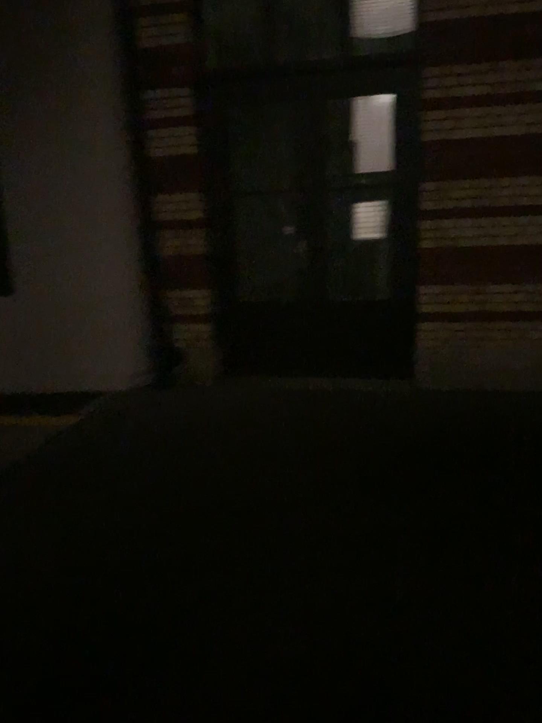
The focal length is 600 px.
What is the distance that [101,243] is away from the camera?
4922 mm

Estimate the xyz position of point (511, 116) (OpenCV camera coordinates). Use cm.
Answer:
(169, -166, 422)

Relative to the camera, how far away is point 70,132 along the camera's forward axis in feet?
15.5

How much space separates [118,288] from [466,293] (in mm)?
2773

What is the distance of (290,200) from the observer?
4.98 m

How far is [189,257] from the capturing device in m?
4.99

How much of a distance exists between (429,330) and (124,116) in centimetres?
291

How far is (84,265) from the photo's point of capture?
16.2ft

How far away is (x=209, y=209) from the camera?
4965 millimetres

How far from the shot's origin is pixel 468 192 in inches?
174

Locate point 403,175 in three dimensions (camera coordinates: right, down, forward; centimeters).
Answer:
(104, -139, 470)

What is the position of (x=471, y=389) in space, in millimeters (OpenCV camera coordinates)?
(1553, 279, 4648)

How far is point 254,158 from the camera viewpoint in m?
4.95

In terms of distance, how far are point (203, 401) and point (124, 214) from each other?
1.65 metres

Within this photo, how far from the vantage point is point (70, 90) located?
4.65 meters

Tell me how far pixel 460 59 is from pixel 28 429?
4034 mm
